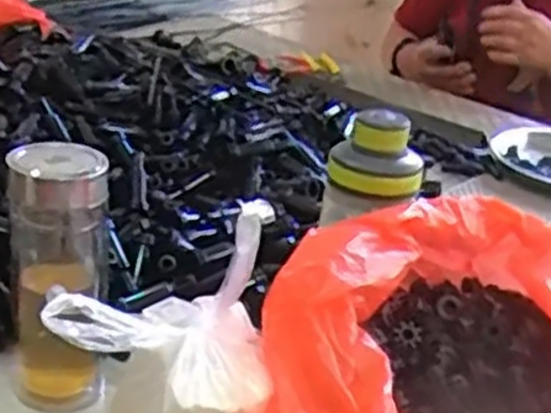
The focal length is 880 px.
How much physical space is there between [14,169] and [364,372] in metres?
0.249

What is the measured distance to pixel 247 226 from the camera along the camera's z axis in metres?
0.489

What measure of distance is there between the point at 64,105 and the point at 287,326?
509 millimetres

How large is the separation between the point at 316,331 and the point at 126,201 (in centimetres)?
34.5

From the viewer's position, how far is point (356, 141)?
0.657m

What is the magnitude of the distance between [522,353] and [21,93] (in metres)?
0.592

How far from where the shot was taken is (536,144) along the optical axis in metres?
1.166

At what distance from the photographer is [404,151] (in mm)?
658

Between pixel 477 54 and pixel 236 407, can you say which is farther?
pixel 477 54

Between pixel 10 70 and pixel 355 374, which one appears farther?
pixel 10 70

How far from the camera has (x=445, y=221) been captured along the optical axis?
60.5 cm

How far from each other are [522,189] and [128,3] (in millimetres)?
986

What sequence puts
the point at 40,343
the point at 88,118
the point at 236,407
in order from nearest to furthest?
the point at 236,407 → the point at 40,343 → the point at 88,118

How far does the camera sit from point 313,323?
0.496 metres

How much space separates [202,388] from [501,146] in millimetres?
781

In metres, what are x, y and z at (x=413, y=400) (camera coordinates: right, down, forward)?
(0.083, 0.117, 0.529)

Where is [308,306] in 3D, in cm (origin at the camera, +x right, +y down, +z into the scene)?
(1.9, 5.7, 50.3)

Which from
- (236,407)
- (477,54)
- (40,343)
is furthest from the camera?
(477,54)

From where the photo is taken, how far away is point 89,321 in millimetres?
467

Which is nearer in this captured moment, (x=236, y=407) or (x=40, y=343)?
(x=236, y=407)

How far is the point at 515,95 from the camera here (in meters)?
1.519

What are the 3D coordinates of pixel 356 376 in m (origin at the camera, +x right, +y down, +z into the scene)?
(0.046, 0.096, 0.492)

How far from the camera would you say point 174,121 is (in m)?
0.954
